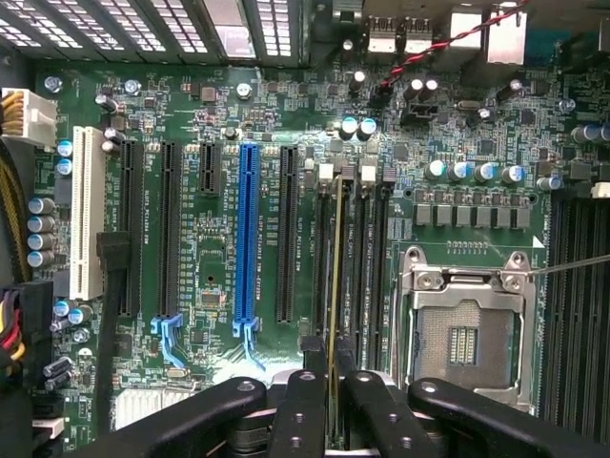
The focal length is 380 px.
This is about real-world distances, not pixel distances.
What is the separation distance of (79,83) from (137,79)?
0.031m

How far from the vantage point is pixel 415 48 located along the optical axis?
0.601 feet

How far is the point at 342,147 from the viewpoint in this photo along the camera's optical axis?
199 mm

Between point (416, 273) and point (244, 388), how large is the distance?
12.6 cm

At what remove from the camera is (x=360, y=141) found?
0.199 m

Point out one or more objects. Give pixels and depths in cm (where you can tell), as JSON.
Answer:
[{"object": "motherboard", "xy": [218, 125], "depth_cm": 19.9}, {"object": "vents", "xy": [228, 24], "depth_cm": 15.7}, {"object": "processor socket", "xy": [465, 328], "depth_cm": 19.9}, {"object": "ram", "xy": [335, 267]}]

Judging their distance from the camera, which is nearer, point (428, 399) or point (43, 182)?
point (428, 399)

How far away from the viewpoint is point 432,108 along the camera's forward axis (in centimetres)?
18.9

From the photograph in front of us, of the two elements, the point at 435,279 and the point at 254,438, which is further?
the point at 435,279

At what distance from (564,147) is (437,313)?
4.45 inches

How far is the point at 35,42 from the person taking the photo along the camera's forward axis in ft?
0.595

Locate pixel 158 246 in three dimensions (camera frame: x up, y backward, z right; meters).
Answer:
(-0.007, -0.199, -0.077)

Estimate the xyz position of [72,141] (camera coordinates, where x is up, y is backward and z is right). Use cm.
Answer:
(4.9, -19.8, -12.3)

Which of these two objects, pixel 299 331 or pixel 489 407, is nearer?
pixel 489 407

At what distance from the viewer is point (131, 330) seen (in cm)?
20.1

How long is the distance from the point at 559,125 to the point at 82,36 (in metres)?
0.245

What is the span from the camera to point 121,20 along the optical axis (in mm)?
157

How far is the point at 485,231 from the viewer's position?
200 millimetres
